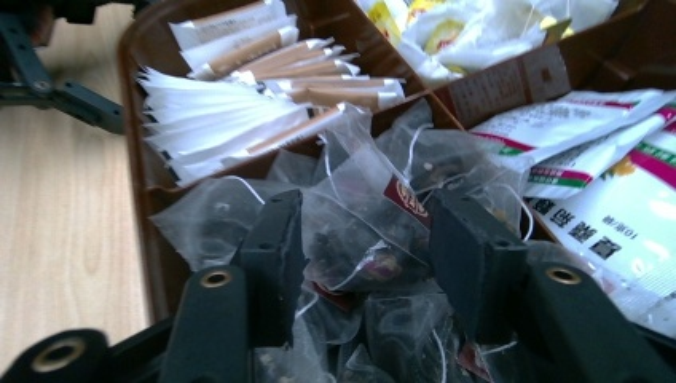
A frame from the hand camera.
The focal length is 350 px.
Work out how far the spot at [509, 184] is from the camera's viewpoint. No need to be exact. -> The spot at [509, 184] is at a depth of 12 cm.
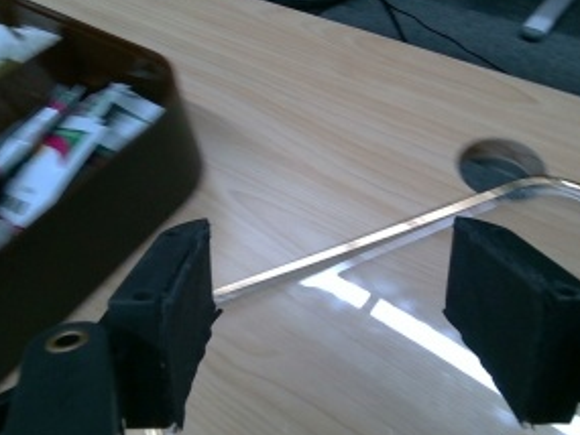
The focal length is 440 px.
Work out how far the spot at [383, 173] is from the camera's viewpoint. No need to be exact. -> The spot at [383, 173] is at a depth of 26 cm.
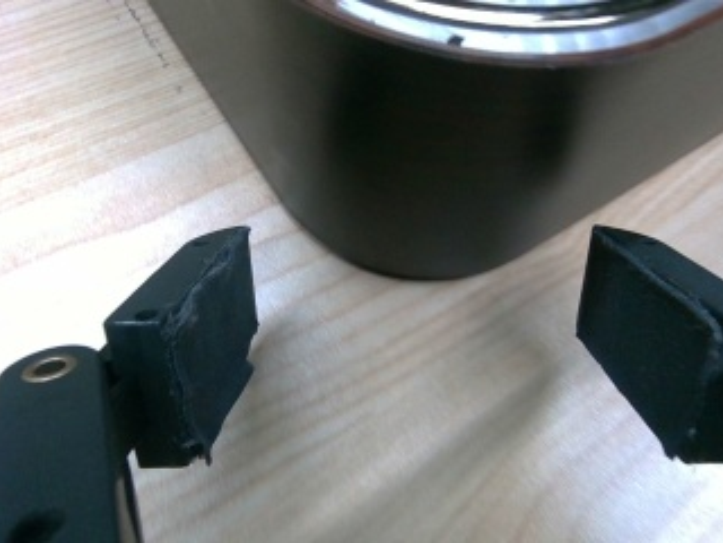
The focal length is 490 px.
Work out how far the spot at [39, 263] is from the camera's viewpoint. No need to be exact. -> The spot at [39, 263] is at a depth of 11 cm.
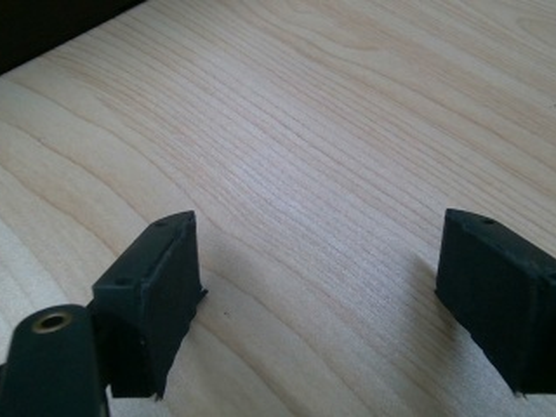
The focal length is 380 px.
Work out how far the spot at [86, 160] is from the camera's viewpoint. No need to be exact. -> The spot at [86, 160] is at a depth of 13 cm.
